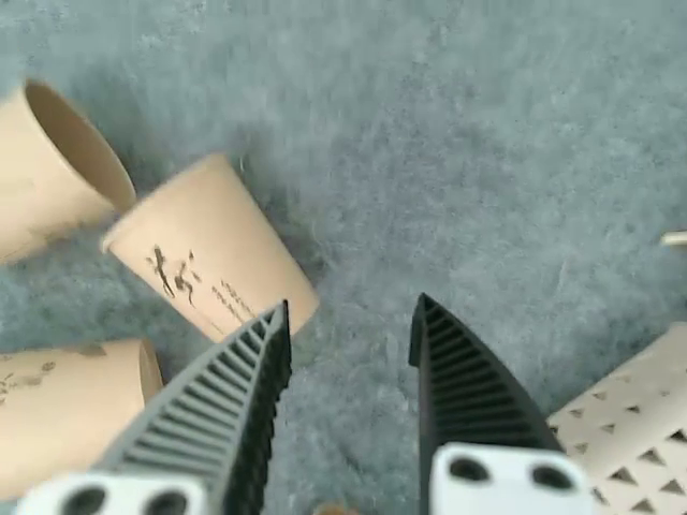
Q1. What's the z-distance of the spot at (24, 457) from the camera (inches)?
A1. Approximately 7.6 inches.

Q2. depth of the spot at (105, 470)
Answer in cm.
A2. Approximately 7.8 centimetres.

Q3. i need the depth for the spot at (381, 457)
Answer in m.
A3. Approximately 0.264 metres.

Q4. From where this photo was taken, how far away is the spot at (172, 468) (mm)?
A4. Approximately 80 millimetres.

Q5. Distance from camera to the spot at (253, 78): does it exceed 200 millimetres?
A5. Yep.

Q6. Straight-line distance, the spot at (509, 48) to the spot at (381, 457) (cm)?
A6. Approximately 24.9 centimetres.

